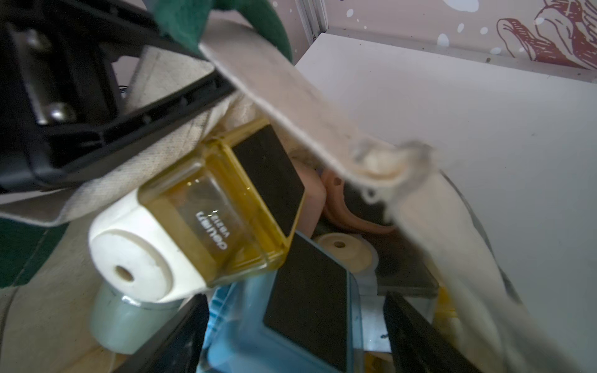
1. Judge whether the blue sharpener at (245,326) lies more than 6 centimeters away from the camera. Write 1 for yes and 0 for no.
1
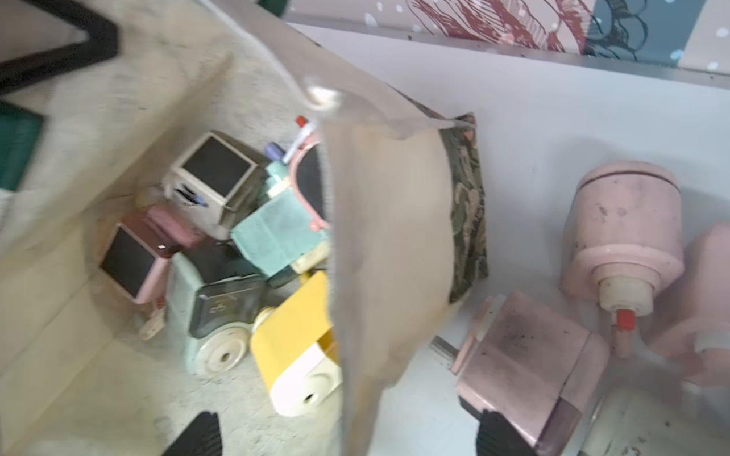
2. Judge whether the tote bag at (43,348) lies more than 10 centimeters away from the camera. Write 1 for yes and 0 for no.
1
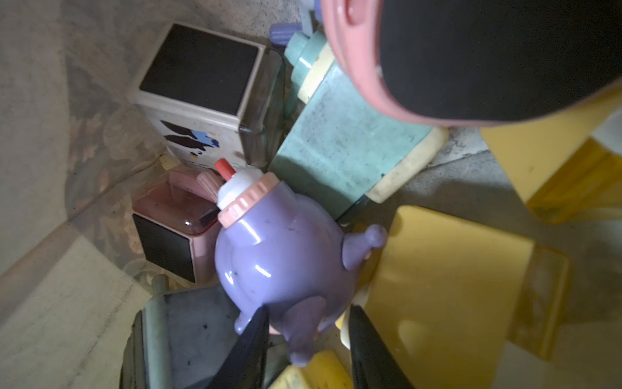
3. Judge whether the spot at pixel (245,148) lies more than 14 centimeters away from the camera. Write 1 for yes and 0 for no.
0
